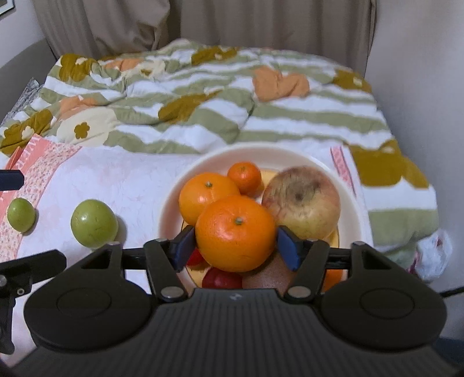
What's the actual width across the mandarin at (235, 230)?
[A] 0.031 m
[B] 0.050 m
B

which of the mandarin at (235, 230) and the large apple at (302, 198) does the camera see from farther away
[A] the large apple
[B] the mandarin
A

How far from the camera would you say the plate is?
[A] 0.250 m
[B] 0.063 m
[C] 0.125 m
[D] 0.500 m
A

